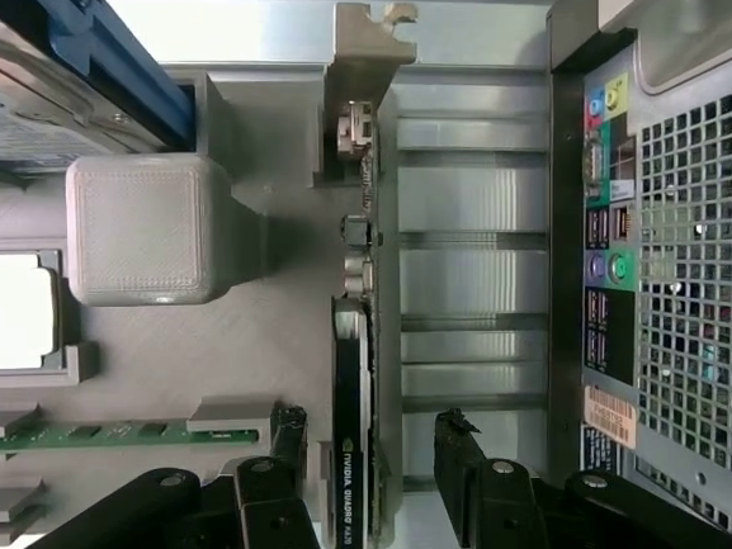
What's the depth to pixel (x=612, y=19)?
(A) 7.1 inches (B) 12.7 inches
A
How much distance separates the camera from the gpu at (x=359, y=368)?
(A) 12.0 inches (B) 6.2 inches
B
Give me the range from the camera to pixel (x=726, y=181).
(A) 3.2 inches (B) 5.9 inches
B
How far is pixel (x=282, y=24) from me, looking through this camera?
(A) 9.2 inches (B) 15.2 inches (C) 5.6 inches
A
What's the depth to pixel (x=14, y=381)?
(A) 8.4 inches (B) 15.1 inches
A
